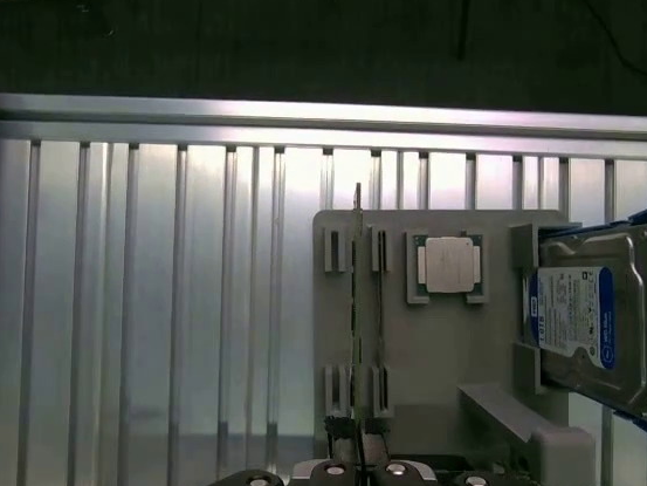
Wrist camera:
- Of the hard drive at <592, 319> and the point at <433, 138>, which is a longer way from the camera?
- The point at <433, 138>
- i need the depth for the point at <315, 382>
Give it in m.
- 0.363 meters
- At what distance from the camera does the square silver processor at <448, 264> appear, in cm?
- 35.6 centimeters
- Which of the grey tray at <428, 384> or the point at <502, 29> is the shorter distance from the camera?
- The grey tray at <428, 384>
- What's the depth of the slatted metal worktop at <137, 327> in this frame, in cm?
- 37.2 centimeters
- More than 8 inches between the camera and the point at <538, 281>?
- Yes
